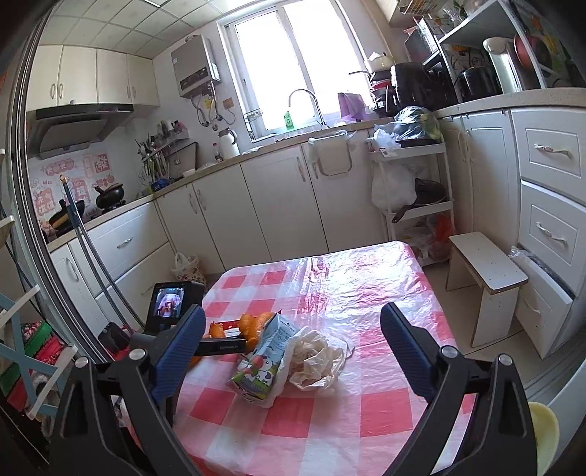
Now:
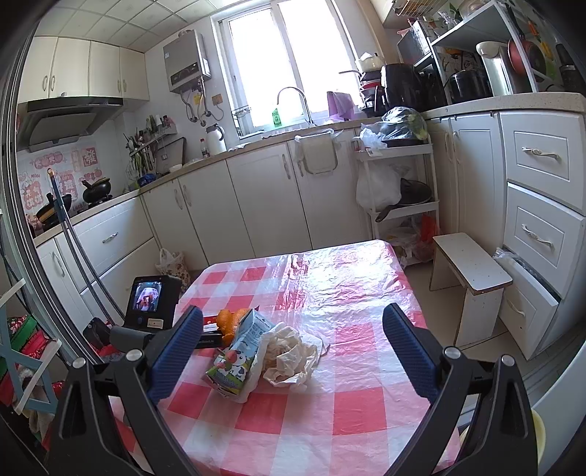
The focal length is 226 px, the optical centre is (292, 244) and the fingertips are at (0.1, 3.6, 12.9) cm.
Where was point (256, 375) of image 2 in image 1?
[282, 379]
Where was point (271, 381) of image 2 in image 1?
[298, 385]
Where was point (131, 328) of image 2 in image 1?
[151, 335]
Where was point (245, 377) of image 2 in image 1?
[272, 382]
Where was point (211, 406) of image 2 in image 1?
[235, 412]
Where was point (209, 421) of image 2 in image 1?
[233, 427]
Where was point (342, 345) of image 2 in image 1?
[367, 347]
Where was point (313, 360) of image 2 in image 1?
[339, 363]
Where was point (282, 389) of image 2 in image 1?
[309, 393]
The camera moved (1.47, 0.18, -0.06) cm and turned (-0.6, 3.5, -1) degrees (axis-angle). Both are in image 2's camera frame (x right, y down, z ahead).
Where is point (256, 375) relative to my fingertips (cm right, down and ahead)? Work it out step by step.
Match in image 1: (282, 379)
Lens distortion: too large to triangulate
Depth: about 23.7 cm
Right of the camera: about -4.4 cm
Down from the camera: about 15.8 cm
Offset = (right, down, depth) - fingertips = (-4.4, 15.8, 23.7) - (0.1, 3.6, 12.9) = (-4.5, 12.2, 10.8) cm
Between the fingers? no
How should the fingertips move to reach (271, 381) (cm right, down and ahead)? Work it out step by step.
Match in image 1: (298, 385)
Lens distortion: too large to triangulate
Depth: about 22.7 cm
Right of the camera: about -2.4 cm
Down from the camera: about 16.0 cm
Offset = (right, down, depth) - fingertips = (-2.4, 16.0, 22.7) - (0.1, 3.6, 12.9) = (-2.5, 12.4, 9.8) cm
Between the fingers? no
